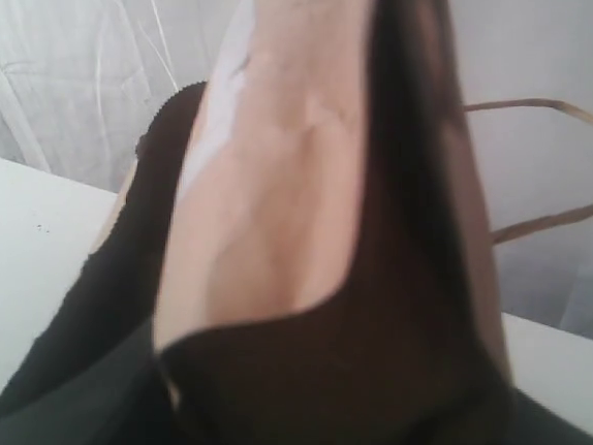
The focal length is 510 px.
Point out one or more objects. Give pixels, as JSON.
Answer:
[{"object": "pouch", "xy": [282, 181]}]

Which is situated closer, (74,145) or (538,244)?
(538,244)

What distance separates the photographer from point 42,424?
67mm

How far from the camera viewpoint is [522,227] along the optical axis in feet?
1.43

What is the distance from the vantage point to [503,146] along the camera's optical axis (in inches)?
15.40

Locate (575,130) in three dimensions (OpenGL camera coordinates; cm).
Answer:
(19.8, 6.5, -35.9)

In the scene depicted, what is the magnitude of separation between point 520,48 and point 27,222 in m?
0.51

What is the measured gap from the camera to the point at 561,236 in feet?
1.40

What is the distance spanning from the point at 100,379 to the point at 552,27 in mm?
340

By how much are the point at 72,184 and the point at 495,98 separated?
1.569ft

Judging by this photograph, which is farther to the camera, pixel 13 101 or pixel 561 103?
pixel 13 101

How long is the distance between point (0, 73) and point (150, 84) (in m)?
0.25

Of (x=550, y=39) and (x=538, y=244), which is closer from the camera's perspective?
(x=550, y=39)

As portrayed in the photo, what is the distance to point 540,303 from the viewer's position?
18.99 inches

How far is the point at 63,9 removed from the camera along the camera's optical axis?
51.6cm

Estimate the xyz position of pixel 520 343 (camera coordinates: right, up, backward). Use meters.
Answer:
(0.170, -0.091, -0.392)

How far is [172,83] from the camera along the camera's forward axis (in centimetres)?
52.0

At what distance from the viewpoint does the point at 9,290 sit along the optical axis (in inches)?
19.35
